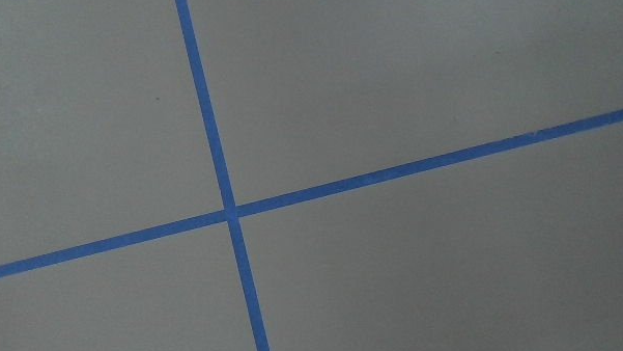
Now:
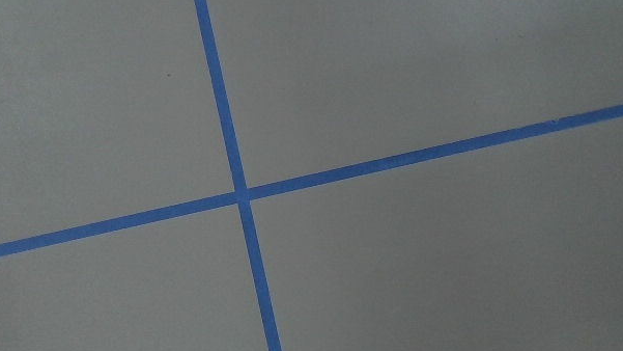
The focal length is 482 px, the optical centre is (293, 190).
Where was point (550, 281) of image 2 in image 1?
[533, 289]
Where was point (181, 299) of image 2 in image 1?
[174, 316]
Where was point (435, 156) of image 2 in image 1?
[418, 170]
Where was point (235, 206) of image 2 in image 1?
[225, 223]
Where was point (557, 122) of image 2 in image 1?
[534, 134]
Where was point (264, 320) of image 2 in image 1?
[255, 334]
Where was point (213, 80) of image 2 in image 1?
[200, 102]
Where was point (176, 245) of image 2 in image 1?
[168, 263]
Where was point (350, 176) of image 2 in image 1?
[336, 191]
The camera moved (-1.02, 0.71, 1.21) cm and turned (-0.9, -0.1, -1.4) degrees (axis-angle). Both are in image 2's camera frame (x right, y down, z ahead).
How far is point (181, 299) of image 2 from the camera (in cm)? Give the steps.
Match in image 1: (174, 316)
Lens distortion: small
Corrected for the turn = (174, 316) rotated by (0.9, 0.1, 1.4) degrees = (172, 305)
Shift in x = 172 - 181 = -9 px, too small to triangulate
Depth by eye: about 38.4 cm
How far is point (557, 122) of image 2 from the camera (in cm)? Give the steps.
Match in image 1: (534, 134)
Lens distortion: small
Corrected for the turn = (534, 134) rotated by (0.9, 0.1, 1.4) degrees = (537, 132)
Shift in x = 537 - 557 = -20 px
Pixels from centre = 537 - 293 = 244 px
Depth = (focal length * move right - pixels from centre * move ahead) / shift = (482 * (-1.02) - 244 * 1.21) / (-20) = (-491.64 - 295.24) / (-20) = -786.88 / (-20) = 39.3 cm
